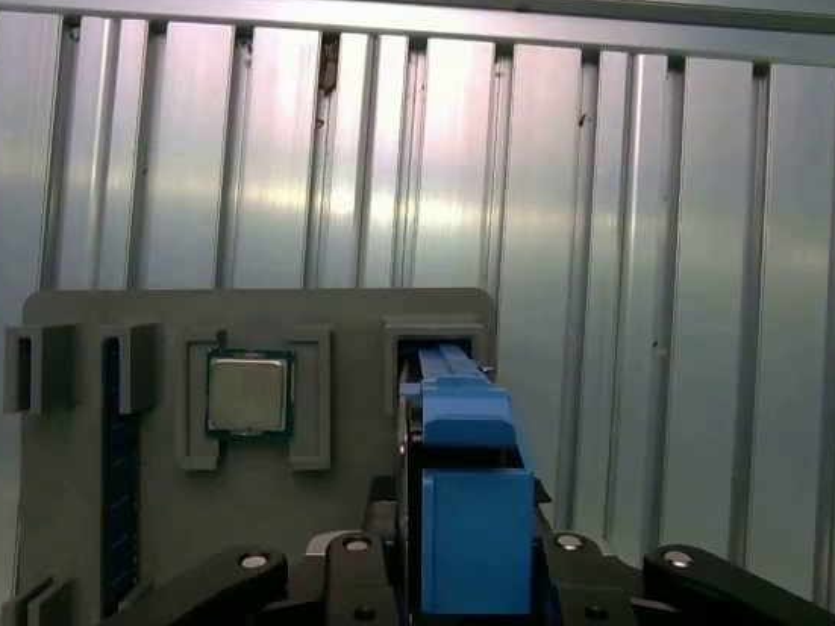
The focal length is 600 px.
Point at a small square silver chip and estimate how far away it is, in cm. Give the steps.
Pixel: (249, 384)
Opposite edges: (208, 396), (287, 396)
Apparent size = 287 − 208 = 79 px
Physical size ≈ 3.3 cm
Distance = focal length × physical size ÷ apparent size = 600 × 3.3 ÷ 79 = 25.1 cm
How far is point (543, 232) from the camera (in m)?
0.273
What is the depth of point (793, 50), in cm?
27.5
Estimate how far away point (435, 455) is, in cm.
11.4
